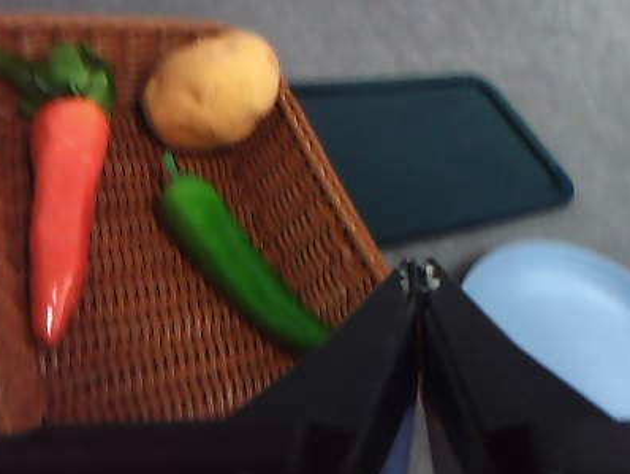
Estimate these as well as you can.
If the next step is backing off from the pepper near (x=201, y=224), which way, right or left in the camera image, should the gripper head? Answer: right
Turned upside down, would this picture show the potato on the gripper's left? Answer: no
Picture a shutter sliding down over the image from the top. Which gets covered first: the potato or the pepper near (x=201, y=224)? Answer: the potato
Rotating the image by a full turn, which half holds the potato, right or left? Answer: left
